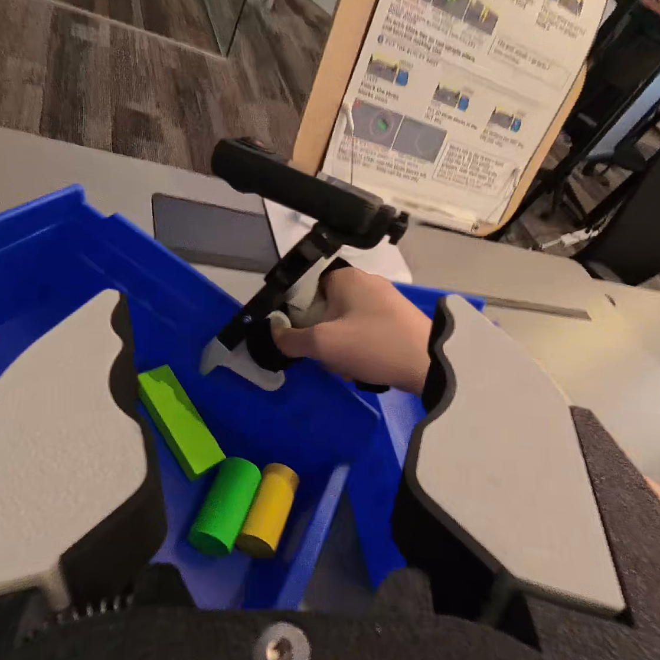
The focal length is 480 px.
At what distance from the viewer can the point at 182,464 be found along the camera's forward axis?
361 mm

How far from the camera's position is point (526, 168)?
634mm

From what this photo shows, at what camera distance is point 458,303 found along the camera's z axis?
12.2cm

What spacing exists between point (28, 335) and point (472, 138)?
51.3 centimetres

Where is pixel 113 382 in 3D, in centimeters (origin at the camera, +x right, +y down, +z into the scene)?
(-4.2, 1.0, 8.9)

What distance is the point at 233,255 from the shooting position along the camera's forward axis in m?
0.59

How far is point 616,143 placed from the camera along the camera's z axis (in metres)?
1.20

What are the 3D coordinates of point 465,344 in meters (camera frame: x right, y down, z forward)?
(0.029, 0.003, 0.107)

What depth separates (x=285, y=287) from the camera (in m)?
0.30

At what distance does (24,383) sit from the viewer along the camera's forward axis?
85 mm

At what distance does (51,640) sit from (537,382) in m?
0.09

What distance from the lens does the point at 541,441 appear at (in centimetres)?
8.5

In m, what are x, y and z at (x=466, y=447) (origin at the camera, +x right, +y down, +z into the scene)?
(0.022, 0.019, 0.082)

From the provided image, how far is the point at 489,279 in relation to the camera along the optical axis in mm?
865
